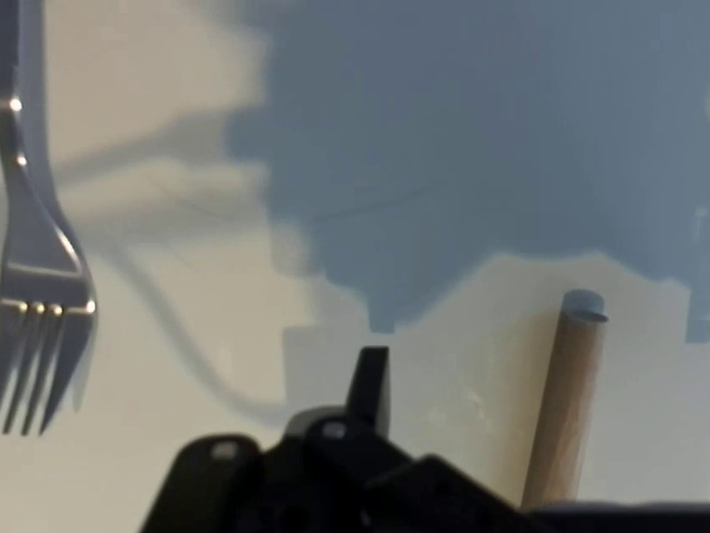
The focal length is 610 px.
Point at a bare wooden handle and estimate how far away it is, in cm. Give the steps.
Pixel: (566, 391)
Edge pixels: (542, 395), (593, 406)
Apparent span = √((593 − 542)² + (406 − 395)²) = 52 px
Actual span ≈ 1.5 cm
Depth = focal length × actual span ÷ apparent span = 610 × 1.5 ÷ 52 = 17.6 cm
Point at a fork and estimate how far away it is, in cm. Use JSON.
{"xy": [42, 283], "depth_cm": 17.6}
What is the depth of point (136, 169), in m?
0.170
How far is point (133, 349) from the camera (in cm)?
18.4
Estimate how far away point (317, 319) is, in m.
0.181
